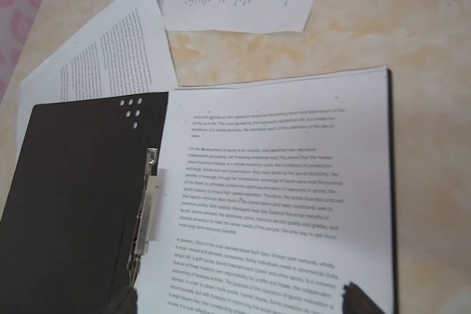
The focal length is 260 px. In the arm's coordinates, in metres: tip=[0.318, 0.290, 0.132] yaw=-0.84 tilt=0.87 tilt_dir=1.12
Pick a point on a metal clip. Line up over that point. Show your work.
Metal clip: pixel (146, 209)
Where the gripper would land: (298, 270)
Gap right in the picture ≈ -0.140 m
Gap up in the picture ≈ 0.049 m
Picture right, in the arm's axes = (cos(yaw), sin(yaw)) = (cos(-0.84), sin(-0.84)) = (0.667, -0.745)
Picture up, in the arm's axes = (-sin(yaw), cos(yaw)) = (0.745, 0.667)
Move = gap right × picture right + gap up × picture up = -0.140 × (0.667, -0.745) + 0.049 × (0.745, 0.667) = (-0.057, 0.137) m
Goal = tip + move = (0.318, 0.290) + (-0.057, 0.137) = (0.261, 0.427) m
Distance to move = √((-0.057)² + 0.137²) = 0.148 m
Already lined up (within 0.02 m)? 0.148 ≥ 0.02, so no
